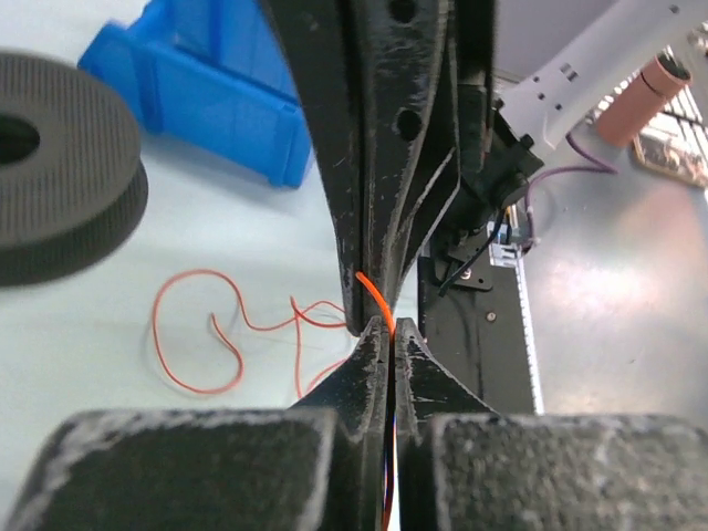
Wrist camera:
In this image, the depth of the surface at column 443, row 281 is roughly 50.0 cm.
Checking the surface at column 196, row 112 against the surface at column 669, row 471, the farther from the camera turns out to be the surface at column 196, row 112.
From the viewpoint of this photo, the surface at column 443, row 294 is 49.5 cm away.
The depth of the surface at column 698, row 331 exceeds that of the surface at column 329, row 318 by 10.9 cm.
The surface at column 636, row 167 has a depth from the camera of 70.9 cm.
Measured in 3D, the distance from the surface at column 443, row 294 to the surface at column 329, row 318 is 12.3 cm.
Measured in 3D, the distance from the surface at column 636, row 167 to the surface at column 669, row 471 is 81.9 cm.
